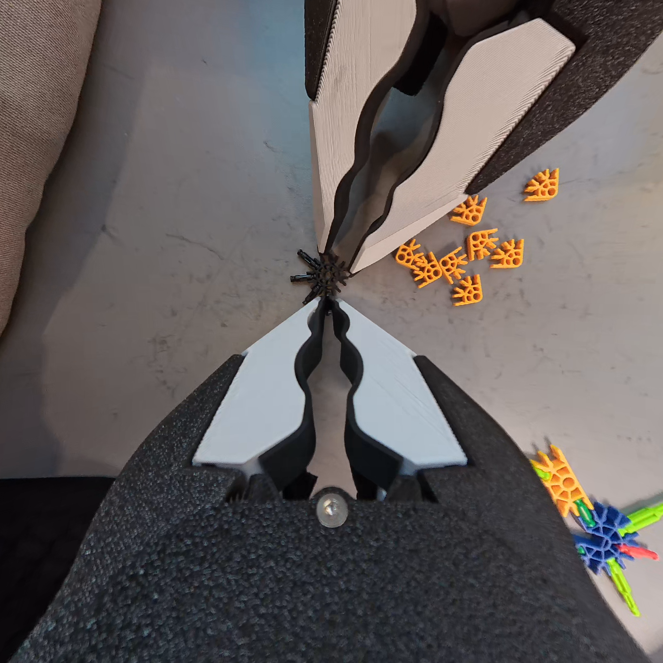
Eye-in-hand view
[INFO] farther of the beige cushion at (32, 125) and the spot at (334, 3): the beige cushion at (32, 125)
[INFO] the spot at (467, 5) observed depth: 89 millimeters
[INFO] the spot at (242, 30) camera range: 148 millimeters
[INFO] distance from the spot at (199, 40) to the beige cushion at (32, 125): 93 millimeters
